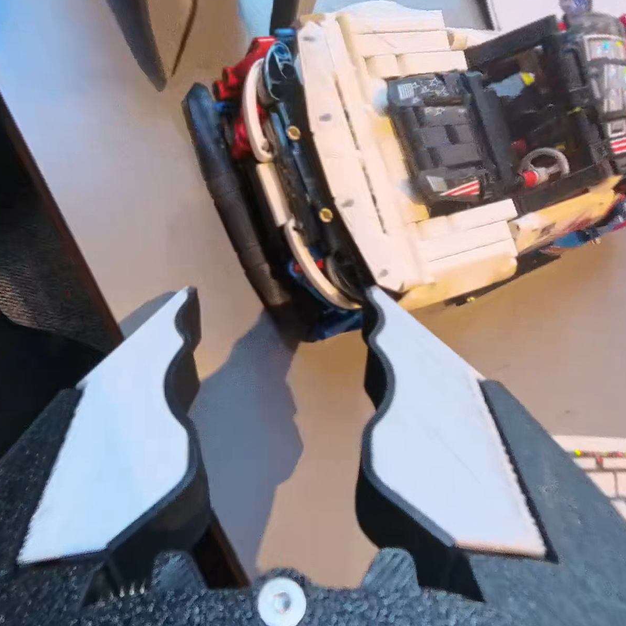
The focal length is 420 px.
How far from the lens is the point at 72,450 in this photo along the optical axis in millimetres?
72

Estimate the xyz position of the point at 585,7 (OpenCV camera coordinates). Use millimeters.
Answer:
(207, -233, 354)

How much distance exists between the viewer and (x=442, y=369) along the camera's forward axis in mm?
100

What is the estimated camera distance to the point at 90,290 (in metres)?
0.15

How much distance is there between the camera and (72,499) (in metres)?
0.06

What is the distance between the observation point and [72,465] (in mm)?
69

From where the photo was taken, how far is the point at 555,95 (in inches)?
7.74

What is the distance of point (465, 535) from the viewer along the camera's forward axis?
0.06 m

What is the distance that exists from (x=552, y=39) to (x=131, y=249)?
0.642ft

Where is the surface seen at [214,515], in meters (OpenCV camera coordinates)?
(-0.039, 0.078, 0.155)

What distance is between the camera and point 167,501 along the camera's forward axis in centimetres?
6.4

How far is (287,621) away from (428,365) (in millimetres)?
64

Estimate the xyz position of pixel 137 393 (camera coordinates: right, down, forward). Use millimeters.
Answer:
(-38, 18, 86)

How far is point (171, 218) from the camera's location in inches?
6.59
